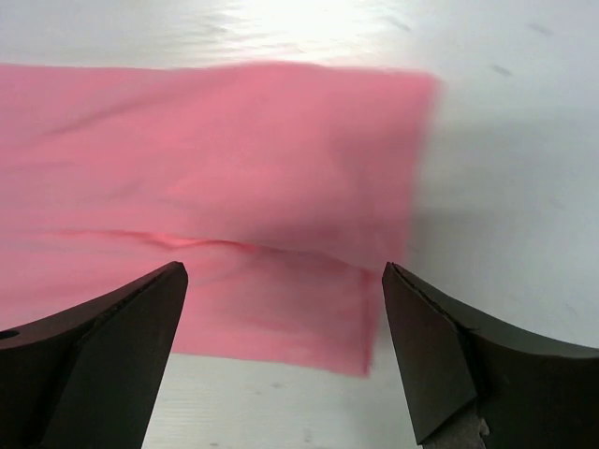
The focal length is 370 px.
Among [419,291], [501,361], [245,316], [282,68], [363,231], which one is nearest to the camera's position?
[501,361]

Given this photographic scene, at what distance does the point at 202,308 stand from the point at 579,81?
24.0cm

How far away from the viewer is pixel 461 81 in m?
0.17

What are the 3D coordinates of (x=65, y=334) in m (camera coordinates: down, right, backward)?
(0.022, -0.049, -0.075)

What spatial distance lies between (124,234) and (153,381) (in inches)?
5.34

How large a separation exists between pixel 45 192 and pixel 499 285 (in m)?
0.28

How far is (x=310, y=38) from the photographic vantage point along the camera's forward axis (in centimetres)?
17.5

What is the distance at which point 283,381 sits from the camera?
258 mm

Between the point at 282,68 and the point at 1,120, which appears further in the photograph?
the point at 1,120

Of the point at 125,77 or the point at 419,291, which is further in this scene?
the point at 125,77

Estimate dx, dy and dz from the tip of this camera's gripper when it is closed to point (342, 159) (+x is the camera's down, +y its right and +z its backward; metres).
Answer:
(-0.054, 0.029, -0.045)

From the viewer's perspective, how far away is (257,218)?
21.3cm

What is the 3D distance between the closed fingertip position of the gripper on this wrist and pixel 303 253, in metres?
0.07

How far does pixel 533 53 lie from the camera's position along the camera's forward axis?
0.545 feet

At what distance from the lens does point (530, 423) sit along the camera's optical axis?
0.197 feet

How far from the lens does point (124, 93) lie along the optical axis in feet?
0.64

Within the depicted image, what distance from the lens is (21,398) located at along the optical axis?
0.06 meters

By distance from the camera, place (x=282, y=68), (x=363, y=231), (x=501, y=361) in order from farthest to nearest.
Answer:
(x=363, y=231) > (x=282, y=68) > (x=501, y=361)

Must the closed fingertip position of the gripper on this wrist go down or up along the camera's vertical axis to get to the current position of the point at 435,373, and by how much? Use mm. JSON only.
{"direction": "down", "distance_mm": 21}

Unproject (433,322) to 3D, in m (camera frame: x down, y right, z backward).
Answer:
(0.024, 0.035, -0.095)

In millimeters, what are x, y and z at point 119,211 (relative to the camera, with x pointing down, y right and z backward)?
(-11, -110, -223)

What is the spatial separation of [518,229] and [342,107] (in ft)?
0.38

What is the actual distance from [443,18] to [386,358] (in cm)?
19.6

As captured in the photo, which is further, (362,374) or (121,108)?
(362,374)

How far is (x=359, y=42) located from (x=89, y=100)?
0.486 ft

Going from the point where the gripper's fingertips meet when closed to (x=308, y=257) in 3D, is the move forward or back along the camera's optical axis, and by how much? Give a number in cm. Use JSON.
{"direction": "forward", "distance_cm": 6.9}

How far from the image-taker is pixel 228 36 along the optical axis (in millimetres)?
179
